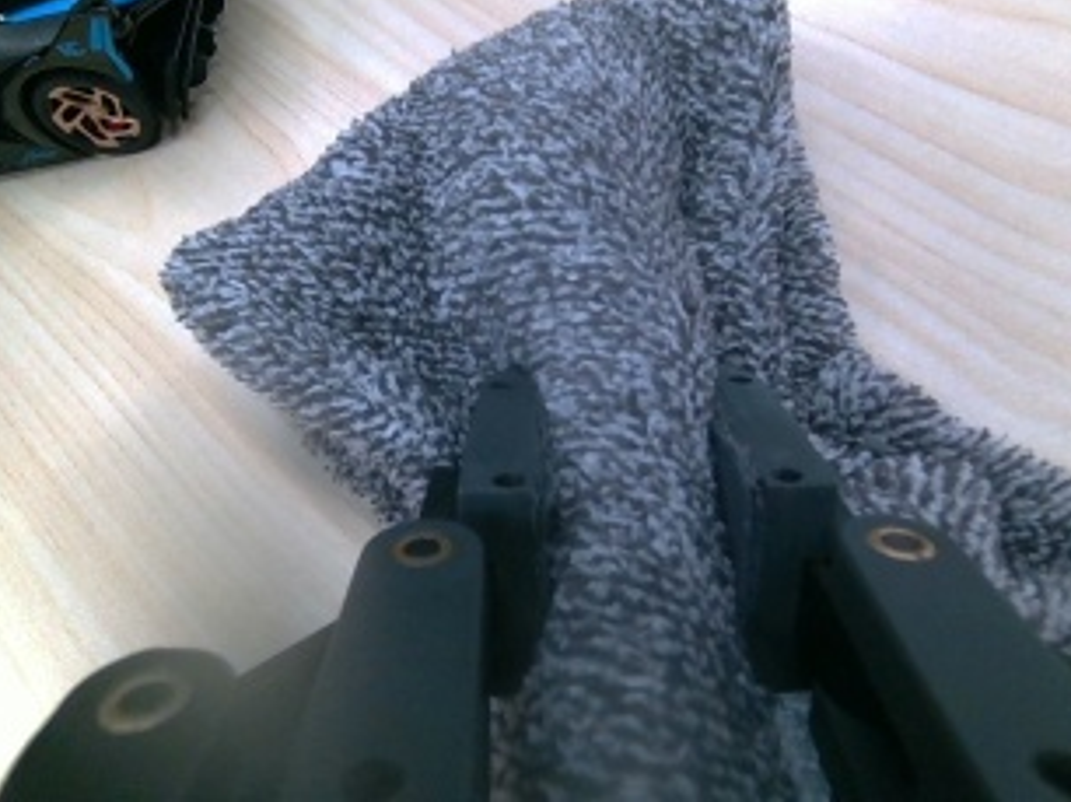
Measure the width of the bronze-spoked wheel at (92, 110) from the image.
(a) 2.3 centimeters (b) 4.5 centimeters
(a)
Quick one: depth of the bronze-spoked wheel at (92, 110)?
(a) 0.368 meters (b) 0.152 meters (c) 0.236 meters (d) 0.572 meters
(b)
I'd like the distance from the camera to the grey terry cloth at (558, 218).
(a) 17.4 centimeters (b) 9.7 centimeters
(b)
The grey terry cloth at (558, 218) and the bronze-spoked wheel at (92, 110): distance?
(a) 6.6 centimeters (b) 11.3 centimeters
(b)
